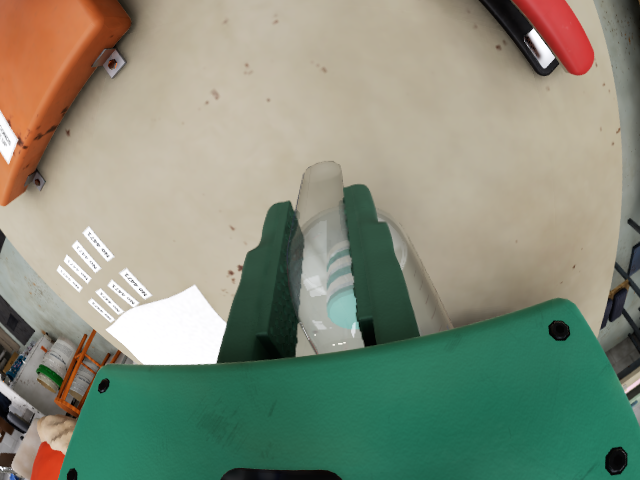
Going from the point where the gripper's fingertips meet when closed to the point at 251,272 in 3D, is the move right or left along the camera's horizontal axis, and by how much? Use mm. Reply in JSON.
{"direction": "left", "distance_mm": 23}

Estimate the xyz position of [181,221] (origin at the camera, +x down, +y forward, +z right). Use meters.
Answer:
(-0.018, 0.276, -0.138)

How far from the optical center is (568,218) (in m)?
0.26

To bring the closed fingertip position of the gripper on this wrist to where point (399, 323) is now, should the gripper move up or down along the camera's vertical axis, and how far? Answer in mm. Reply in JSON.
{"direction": "down", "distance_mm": 39}

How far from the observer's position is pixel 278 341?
7.7cm

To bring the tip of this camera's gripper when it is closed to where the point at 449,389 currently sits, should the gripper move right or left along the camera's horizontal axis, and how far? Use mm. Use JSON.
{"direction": "right", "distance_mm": 18}

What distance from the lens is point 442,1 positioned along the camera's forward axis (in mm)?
162

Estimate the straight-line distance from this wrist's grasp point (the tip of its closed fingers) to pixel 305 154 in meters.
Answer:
0.11

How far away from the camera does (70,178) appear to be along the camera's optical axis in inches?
9.68

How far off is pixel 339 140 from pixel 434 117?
0.264 ft

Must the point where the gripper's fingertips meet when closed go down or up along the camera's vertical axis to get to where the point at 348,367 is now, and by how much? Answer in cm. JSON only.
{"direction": "down", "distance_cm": 4.1}

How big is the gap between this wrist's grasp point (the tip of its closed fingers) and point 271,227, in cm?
4.1

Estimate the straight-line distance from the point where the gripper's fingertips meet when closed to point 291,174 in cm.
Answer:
11.2

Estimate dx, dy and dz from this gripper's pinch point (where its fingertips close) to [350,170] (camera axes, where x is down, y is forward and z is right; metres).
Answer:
(-0.038, 0.100, 0.024)

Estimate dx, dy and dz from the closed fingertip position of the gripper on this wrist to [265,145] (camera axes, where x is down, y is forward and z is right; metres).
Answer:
(-0.057, 0.089, -0.046)

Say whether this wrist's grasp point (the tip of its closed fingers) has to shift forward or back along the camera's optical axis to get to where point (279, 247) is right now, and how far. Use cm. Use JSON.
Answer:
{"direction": "back", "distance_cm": 4.3}

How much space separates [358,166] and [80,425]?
24.1 cm

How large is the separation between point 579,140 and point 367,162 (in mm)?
228

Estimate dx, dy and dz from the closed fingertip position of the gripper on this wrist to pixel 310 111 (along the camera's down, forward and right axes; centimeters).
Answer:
(-8.0, 7.3, -0.9)

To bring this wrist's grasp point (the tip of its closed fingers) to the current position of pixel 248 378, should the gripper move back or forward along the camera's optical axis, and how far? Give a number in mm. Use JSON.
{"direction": "back", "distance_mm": 97}
